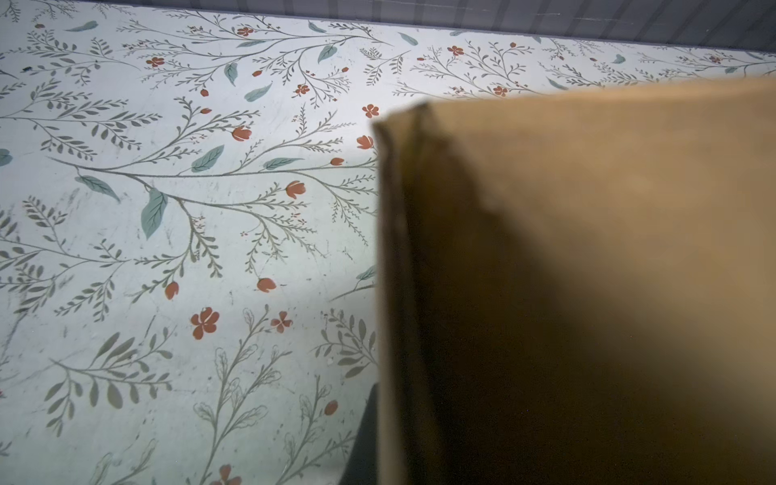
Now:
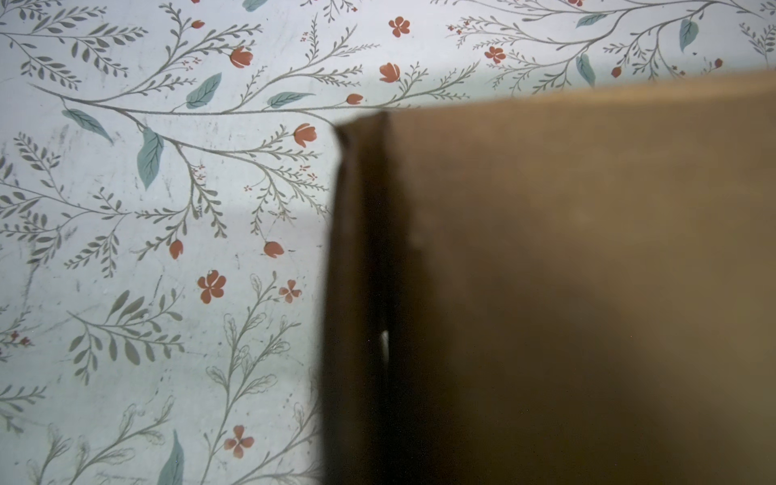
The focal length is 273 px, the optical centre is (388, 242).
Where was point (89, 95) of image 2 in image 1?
[103, 165]
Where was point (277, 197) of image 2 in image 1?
[270, 239]
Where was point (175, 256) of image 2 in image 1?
[170, 296]
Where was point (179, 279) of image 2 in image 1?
[172, 317]
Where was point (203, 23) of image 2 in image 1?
[210, 110]
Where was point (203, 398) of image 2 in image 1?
[188, 438]
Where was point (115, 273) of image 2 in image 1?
[107, 317]
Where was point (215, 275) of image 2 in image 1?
[208, 312]
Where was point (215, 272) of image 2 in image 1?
[208, 309]
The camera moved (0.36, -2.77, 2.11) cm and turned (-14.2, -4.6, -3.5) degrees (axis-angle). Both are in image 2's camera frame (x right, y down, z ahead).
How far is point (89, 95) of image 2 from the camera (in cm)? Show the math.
Same point in image 1: (103, 165)
Lens distortion: small, but non-square pixels can throw off triangulation
Depth by eye ≈ 18.1 cm
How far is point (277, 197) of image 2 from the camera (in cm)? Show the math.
Same point in image 1: (270, 239)
Lens distortion: small
Without the rotation = (270, 239) rotated by (14.2, 4.6, 3.5) degrees = (294, 164)
Disparity in y = 164 - 197 = -33 px
Pixels from centre = 164 - 242 = -78 px
Depth = (focal length * move down - pixels from centre * move ahead) / disparity = (273 * (-2.77) - (-78) * 2.11) / (-33) = (-756.21 - (-164.58)) / (-33) = -591.63 / (-33) = 17.9 cm
